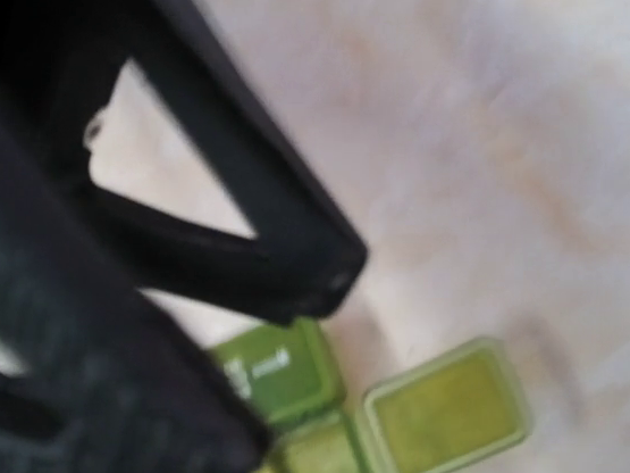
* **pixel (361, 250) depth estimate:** 83 mm
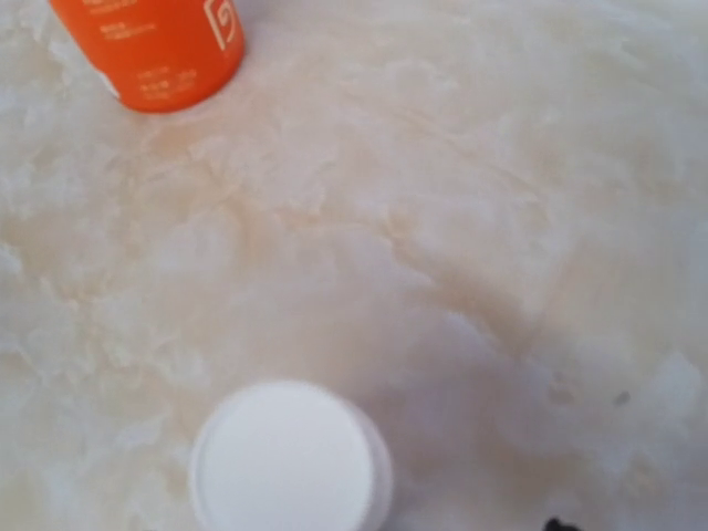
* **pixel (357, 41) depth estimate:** 190 mm
